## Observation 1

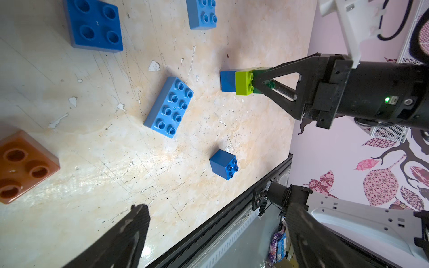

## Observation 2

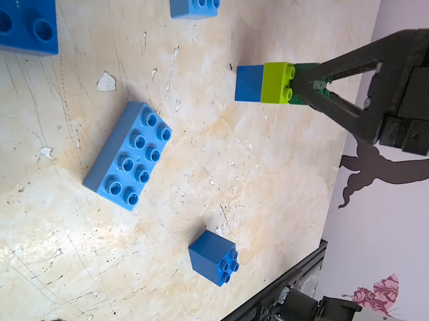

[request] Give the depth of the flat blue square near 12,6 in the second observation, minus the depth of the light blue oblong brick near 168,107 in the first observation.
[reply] -6.5 cm
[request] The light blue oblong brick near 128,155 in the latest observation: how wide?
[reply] 3.6 cm
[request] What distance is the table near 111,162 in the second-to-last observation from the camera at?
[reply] 15.7 cm
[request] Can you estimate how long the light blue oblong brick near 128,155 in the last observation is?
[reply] 6.2 cm
